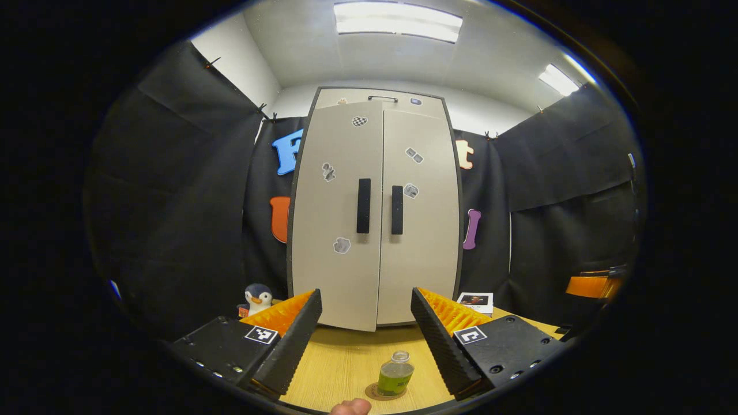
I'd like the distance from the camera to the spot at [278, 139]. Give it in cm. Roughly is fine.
around 64 cm
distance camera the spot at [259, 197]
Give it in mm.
around 608 mm
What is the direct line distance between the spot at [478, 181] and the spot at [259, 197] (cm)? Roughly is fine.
around 82 cm
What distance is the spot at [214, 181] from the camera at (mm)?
around 435 mm
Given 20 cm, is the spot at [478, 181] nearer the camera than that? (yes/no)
no
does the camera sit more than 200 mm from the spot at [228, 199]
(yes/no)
yes
